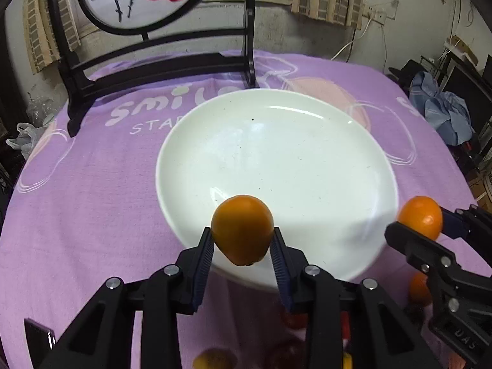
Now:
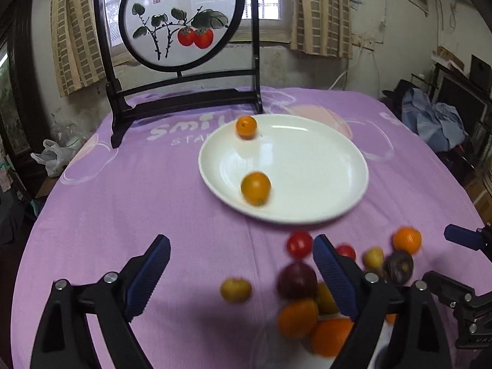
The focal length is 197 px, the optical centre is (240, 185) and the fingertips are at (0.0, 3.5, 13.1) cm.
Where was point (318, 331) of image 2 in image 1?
out of view
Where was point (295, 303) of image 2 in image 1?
out of view
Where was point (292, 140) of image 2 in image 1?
[296, 128]
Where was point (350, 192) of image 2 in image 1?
[375, 219]
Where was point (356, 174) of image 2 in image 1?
[382, 191]
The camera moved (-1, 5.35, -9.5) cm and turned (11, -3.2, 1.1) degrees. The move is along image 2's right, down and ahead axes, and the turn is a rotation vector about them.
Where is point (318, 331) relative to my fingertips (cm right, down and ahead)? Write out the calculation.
Same point in image 1: out of view, so can't triangulate
Estimated depth: about 11.9 cm
Right of the camera: about 6.4 cm
Down from the camera: about 12.0 cm
From the fingertips = (right, down, depth) - fingertips = (6.4, 12.0, 11.9) - (0.0, 3.5, 13.1) = (6.4, 8.5, -1.2) cm
Between the fingers? no
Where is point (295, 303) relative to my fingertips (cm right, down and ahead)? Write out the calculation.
Same point in image 1: out of view, so can't triangulate
Estimated depth: about 14.2 cm
Right of the camera: about 4.6 cm
Down from the camera: about 10.1 cm
From the fingertips = (right, down, depth) - fingertips = (4.6, 10.1, 14.2) - (0.0, 3.5, 13.1) = (4.6, 6.6, 1.1) cm
Between the fingers? no
